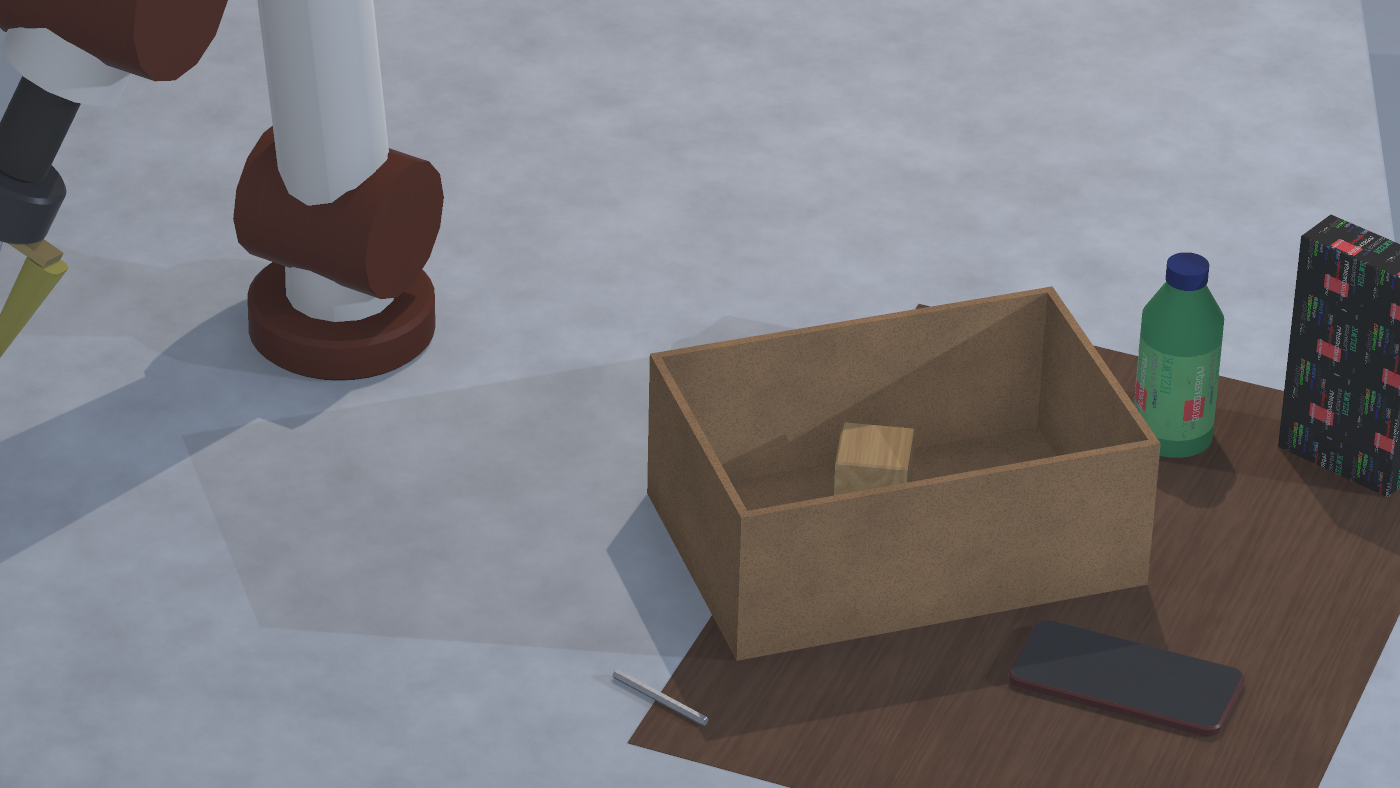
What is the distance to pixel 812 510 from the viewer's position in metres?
3.240

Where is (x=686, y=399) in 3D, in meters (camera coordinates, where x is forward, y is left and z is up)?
(3.404, 0.009, -0.004)

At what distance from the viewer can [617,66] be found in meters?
3.925

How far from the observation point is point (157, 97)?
3.871 meters

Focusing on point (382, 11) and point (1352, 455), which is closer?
point (1352, 455)

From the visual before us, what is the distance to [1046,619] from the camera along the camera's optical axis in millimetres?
3338

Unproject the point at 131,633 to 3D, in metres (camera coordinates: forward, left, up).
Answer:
(3.304, 0.386, -0.162)

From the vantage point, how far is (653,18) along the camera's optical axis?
398.9cm

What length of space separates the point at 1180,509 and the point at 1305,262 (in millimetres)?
196

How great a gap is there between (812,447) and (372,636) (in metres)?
0.363

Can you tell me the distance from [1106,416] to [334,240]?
0.570m

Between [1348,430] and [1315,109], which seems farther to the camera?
[1315,109]

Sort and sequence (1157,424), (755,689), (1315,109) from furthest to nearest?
1. (1315,109)
2. (1157,424)
3. (755,689)

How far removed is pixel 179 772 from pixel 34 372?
1.566 feet

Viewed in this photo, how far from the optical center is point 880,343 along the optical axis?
343.0 cm

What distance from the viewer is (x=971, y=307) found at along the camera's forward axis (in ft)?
11.280

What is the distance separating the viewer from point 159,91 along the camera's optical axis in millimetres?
3879
